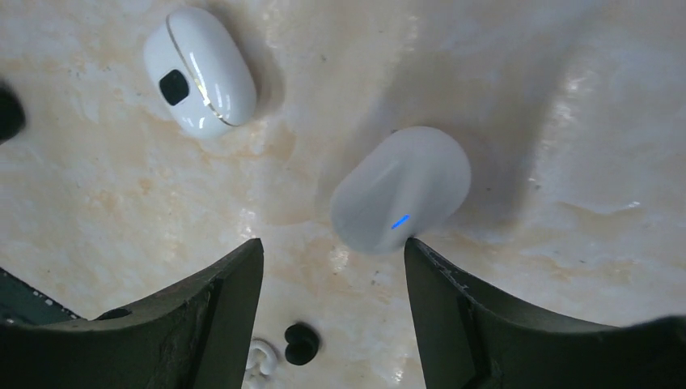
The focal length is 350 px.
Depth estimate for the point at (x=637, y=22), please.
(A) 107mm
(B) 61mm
A
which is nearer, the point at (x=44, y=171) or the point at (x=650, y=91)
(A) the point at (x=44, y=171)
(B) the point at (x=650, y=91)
B
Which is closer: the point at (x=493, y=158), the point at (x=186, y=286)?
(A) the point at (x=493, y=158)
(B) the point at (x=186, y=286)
B
